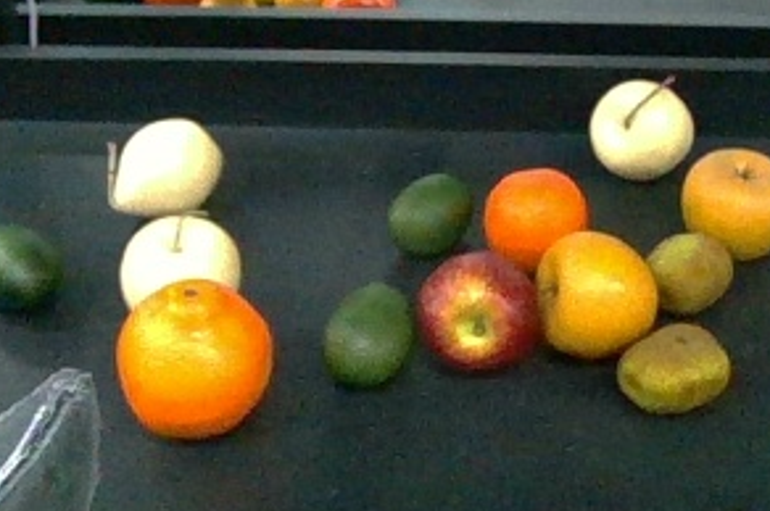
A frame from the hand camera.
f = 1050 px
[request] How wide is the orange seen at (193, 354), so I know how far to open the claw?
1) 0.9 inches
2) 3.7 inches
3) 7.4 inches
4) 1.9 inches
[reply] 2
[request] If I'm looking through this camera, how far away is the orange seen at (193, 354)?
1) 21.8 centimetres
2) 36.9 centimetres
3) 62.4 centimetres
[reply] 3
